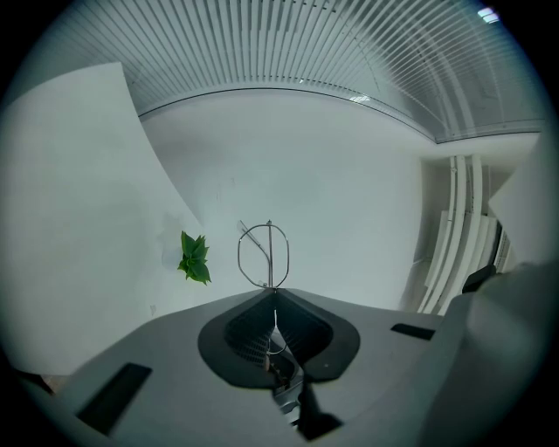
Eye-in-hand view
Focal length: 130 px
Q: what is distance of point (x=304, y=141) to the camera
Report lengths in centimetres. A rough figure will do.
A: It's 44 cm away.
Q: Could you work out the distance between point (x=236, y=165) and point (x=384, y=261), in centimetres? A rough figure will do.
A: Roughly 69 cm in a straight line.
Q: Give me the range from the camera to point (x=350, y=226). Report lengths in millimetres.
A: Roughly 445 mm.
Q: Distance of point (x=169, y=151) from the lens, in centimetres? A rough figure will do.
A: Approximately 40 cm.
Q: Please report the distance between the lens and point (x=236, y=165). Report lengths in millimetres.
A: Maybe 420 mm.
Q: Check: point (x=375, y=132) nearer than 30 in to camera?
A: yes
